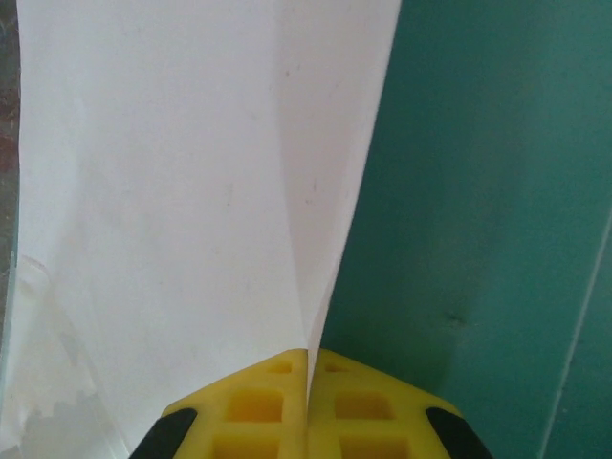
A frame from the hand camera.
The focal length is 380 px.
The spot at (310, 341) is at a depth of 9.9 centimetres.
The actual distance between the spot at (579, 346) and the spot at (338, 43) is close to 8.5 centimetres.
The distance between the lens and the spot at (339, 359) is 8.2 centimetres.
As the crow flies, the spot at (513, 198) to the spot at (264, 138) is 6.4 centimetres.
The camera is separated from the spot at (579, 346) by 7.1 centimetres.
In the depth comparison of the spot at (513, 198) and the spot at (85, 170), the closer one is the spot at (513, 198).
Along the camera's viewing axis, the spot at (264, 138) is 10.4 centimetres out.
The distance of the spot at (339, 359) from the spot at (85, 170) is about 12.9 centimetres.
